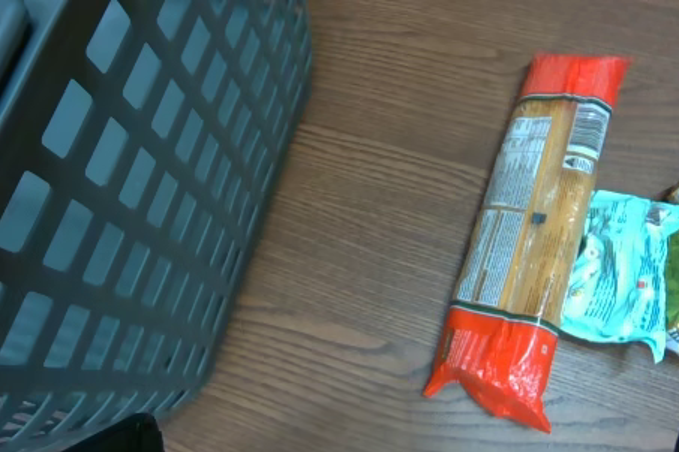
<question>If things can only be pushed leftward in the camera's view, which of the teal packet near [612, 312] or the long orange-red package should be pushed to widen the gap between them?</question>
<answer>The long orange-red package</answer>
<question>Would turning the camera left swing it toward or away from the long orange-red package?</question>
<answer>Away from</answer>
